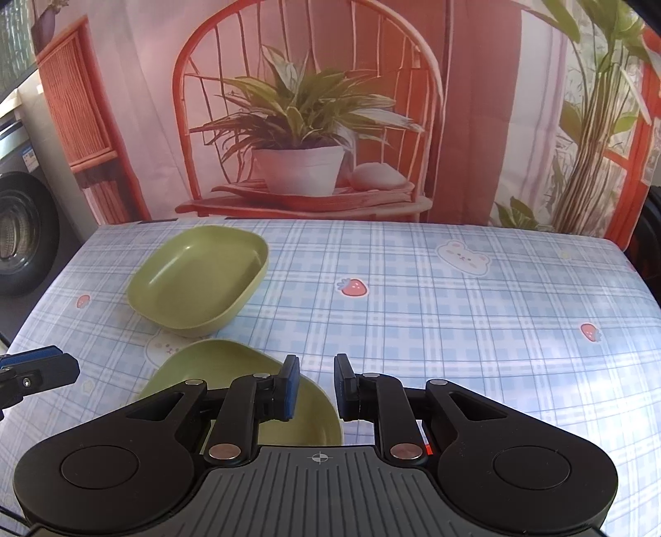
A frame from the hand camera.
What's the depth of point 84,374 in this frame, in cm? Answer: 25.3 cm
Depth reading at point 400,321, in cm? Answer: 27.5 cm
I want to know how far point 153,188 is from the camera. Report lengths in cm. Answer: 51.0 cm
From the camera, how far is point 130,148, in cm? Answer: 44.6 cm
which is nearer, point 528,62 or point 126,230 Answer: point 528,62
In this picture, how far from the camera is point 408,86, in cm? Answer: 34.4 cm
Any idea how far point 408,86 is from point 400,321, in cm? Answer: 31.8 cm
